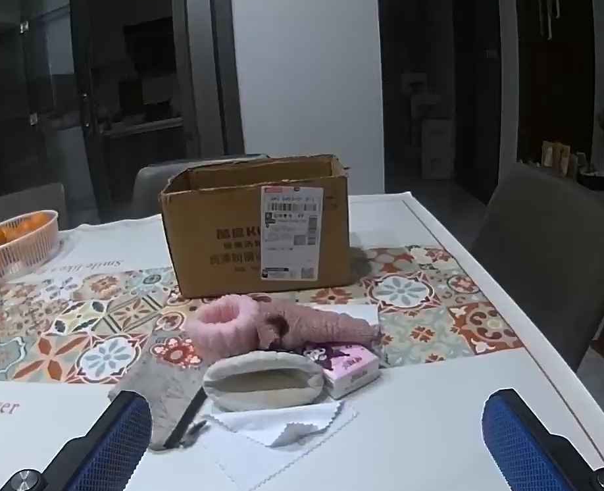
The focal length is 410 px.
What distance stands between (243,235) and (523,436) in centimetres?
44.3

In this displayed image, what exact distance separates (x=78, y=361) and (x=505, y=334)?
49.5 cm

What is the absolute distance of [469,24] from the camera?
2831 mm

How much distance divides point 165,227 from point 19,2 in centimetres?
198.4

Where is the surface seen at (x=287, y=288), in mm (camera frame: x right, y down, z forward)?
(-19, 56, 532)

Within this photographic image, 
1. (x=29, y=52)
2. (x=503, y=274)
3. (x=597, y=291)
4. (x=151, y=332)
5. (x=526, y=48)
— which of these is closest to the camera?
(x=597, y=291)

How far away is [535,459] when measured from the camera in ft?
0.228

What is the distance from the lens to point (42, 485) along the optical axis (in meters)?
0.059

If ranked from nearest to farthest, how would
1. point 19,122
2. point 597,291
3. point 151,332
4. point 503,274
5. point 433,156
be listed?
point 597,291 → point 151,332 → point 503,274 → point 19,122 → point 433,156

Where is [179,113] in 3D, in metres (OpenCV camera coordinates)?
(-1.144, -1.240, 3.535)

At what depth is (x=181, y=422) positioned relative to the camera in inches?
12.66

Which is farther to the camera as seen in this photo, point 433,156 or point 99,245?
point 433,156

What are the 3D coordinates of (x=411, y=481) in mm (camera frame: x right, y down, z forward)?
(81, 174, 257)

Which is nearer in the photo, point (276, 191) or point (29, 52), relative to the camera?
point (276, 191)

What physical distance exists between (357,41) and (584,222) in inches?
52.30

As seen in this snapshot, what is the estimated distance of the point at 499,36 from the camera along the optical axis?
7.771 feet

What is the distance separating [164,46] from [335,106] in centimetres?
260.5

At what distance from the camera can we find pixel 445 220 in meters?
2.750

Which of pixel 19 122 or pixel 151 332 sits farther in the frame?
pixel 19 122

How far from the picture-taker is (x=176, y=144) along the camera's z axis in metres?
3.484

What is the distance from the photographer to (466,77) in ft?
10.156

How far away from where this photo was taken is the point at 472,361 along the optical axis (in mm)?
370

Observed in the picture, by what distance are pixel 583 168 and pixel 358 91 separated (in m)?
1.738
